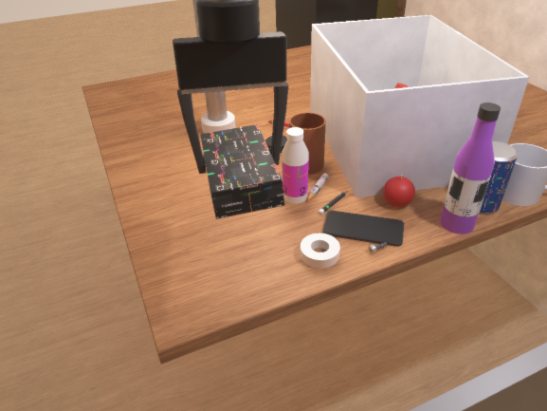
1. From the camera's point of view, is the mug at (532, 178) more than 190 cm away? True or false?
False
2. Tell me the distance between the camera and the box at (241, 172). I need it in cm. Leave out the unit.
56.8
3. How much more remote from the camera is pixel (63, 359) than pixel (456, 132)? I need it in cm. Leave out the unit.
56.3
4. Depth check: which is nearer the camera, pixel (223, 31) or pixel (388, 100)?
pixel (223, 31)
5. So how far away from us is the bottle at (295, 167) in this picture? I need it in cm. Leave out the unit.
84.8
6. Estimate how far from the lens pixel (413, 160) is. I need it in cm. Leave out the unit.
87.7
